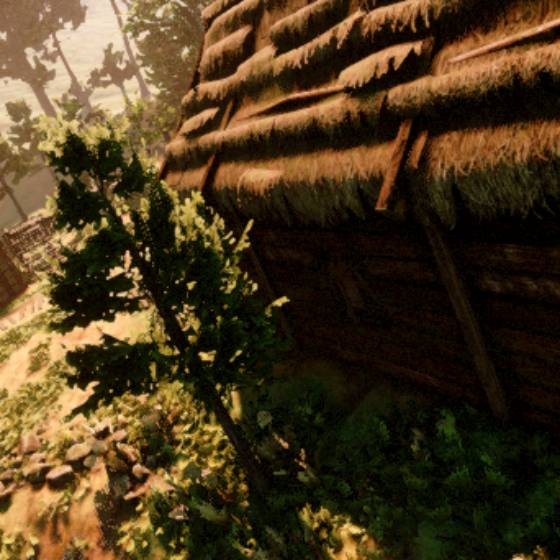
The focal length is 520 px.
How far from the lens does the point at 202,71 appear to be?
32.3 feet

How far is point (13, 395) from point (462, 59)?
1396 cm

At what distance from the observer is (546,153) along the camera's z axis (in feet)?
14.3

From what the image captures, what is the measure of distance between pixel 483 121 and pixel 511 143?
16.2 inches

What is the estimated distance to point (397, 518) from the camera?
23.2 feet

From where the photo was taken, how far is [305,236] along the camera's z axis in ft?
26.4

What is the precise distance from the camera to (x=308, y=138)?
22.7 ft

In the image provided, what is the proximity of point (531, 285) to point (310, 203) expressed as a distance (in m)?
2.56

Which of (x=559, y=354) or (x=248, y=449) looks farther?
(x=248, y=449)

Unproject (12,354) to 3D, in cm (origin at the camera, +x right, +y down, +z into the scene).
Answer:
(-859, 235, 1628)

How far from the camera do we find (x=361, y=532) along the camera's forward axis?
7.31 metres

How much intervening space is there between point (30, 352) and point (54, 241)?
49.3 feet

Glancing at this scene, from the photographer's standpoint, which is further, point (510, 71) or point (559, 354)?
point (559, 354)

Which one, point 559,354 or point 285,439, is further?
point 285,439

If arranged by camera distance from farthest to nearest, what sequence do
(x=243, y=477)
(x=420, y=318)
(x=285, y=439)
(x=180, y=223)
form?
(x=243, y=477), (x=285, y=439), (x=420, y=318), (x=180, y=223)

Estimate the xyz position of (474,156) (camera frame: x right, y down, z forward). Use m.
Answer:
(1.70, -1.14, 4.88)

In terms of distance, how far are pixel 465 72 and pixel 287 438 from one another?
5.57 metres

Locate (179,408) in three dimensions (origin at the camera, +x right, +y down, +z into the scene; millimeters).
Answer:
(-2117, 2536, 11063)

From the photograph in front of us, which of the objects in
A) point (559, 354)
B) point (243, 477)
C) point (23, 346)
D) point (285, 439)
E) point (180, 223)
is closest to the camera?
point (559, 354)

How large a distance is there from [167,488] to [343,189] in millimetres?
6298

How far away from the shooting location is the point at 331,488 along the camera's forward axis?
806 centimetres

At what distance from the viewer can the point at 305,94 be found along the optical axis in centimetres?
691

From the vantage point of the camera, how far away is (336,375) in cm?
925
